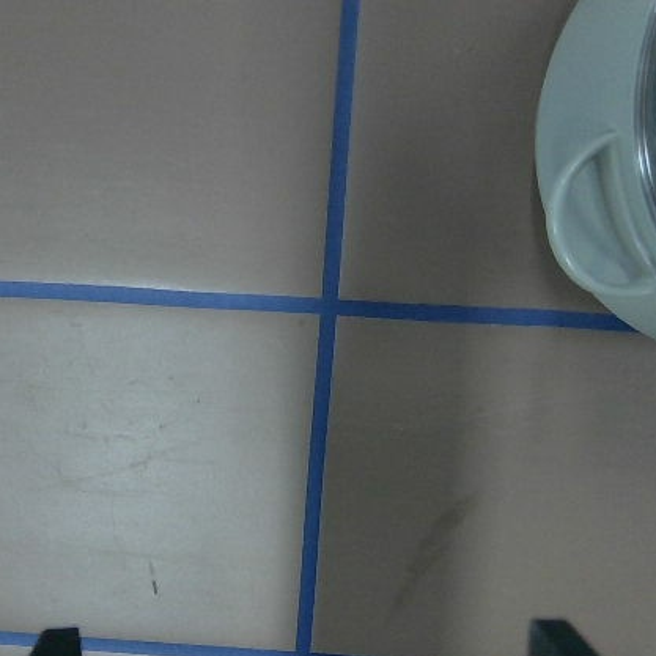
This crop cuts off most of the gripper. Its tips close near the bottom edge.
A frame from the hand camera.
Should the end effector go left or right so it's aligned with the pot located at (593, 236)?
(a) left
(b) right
(b) right
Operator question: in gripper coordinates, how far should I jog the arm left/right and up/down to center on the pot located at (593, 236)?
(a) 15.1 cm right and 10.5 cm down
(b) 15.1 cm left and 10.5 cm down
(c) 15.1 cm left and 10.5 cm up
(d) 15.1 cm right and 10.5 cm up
(d) 15.1 cm right and 10.5 cm up
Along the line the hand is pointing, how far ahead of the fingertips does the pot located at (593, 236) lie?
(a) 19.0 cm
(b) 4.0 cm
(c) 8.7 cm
(a) 19.0 cm
